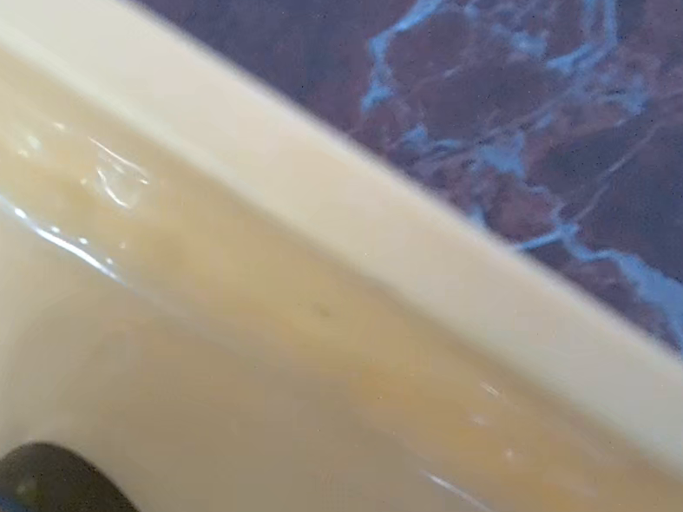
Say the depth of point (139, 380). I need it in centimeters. Approx. 9.0 centimeters
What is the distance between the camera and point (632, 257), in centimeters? Approx. 11.6 centimeters
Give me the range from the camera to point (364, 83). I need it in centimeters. Approx. 10.5 centimeters
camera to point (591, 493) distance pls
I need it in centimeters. Approx. 10.7 centimeters
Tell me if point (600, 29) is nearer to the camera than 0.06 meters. No
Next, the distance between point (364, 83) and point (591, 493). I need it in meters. Approx. 0.075 meters
